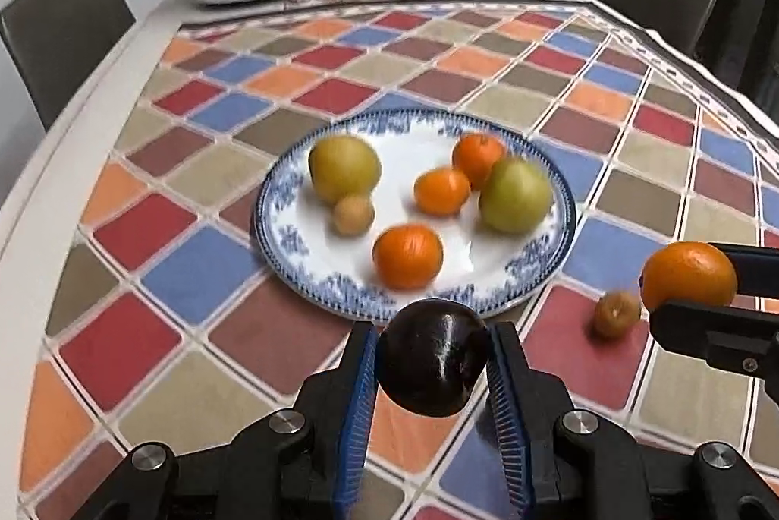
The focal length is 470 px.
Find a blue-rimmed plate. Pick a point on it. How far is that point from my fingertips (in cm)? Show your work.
Where the fingertips would meet: pixel (432, 338), depth ≈ 13.1 cm
Blue-rimmed plate: pixel (300, 263), depth ≈ 26.8 cm
Forward = object depth - fingertip depth = 26.8 - 13.1 = 13.7 cm
Right of the fingertips ≈ -7.8 cm
Down from the fingertips ≈ -0.8 cm
Straight-line distance = √(forward² + right² + down²) = √(13.7² + (-7.8)² + (-0.8)²) = 15.8 cm
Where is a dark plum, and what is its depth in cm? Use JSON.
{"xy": [435, 355], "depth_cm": 10.6}
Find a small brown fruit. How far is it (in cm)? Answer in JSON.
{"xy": [617, 313], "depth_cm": 23.6}
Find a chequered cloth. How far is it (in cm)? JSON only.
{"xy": [208, 249], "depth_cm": 28.6}
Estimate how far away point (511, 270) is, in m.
0.272
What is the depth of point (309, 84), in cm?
46.4
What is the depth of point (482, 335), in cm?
11.5
